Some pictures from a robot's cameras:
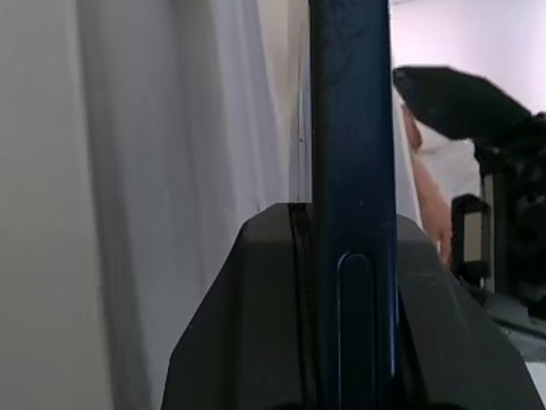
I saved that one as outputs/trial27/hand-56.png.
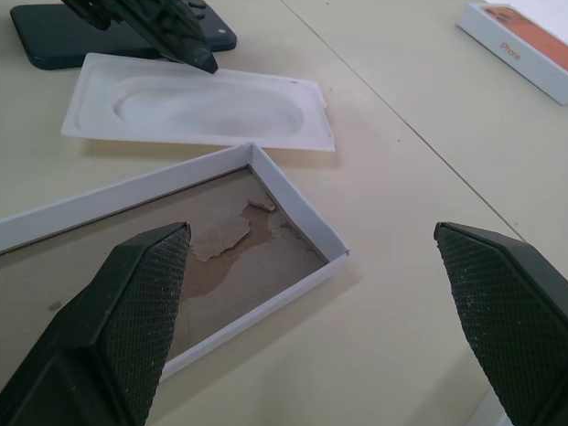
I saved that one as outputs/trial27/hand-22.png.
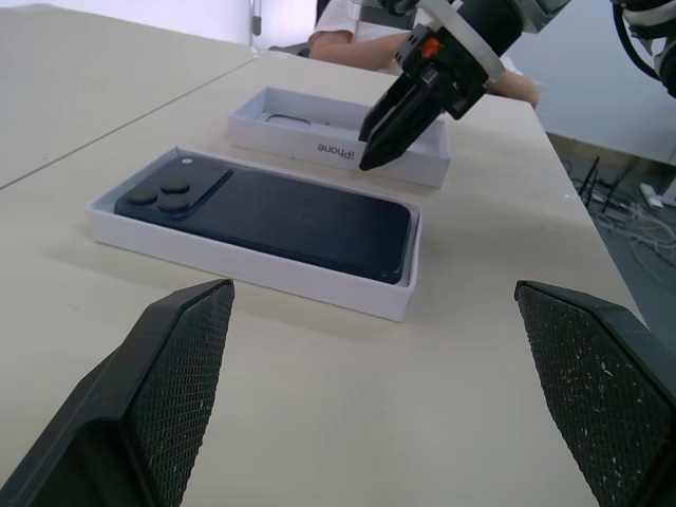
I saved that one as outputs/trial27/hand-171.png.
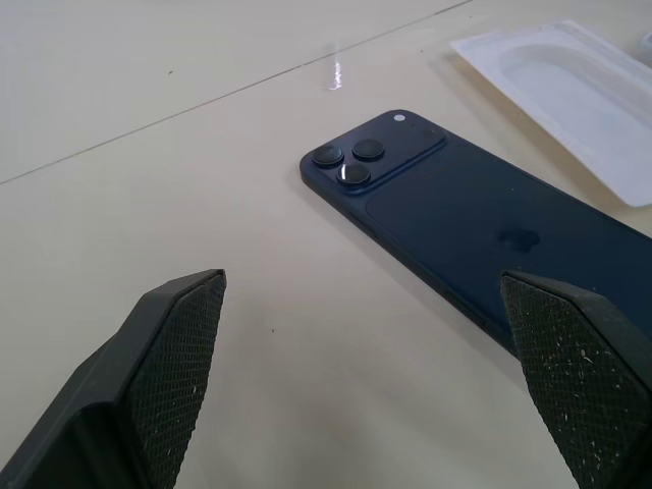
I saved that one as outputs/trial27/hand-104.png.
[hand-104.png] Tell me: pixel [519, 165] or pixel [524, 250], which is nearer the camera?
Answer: pixel [524, 250]
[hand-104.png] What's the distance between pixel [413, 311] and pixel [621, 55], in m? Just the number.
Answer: 0.22
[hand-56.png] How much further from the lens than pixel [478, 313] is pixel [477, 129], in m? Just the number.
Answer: 0.14
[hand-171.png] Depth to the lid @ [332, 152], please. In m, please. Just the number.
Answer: 0.34
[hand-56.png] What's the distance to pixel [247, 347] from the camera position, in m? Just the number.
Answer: 0.06
